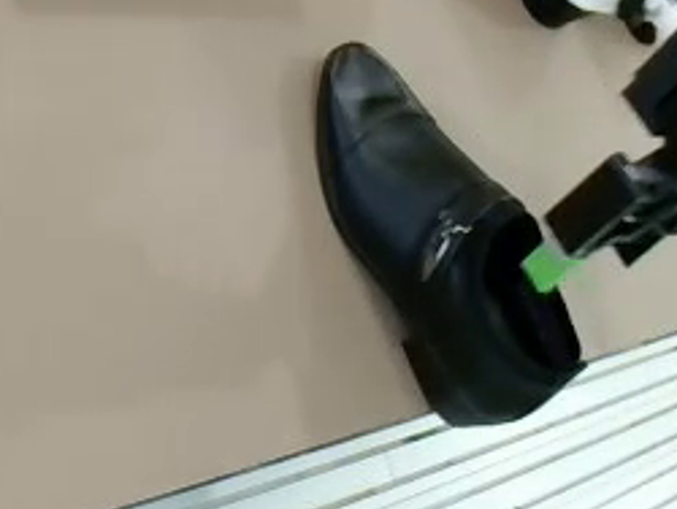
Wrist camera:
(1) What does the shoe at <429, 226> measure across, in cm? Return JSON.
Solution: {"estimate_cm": 10.2}
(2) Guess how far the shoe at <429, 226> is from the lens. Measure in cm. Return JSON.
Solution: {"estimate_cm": 59.2}
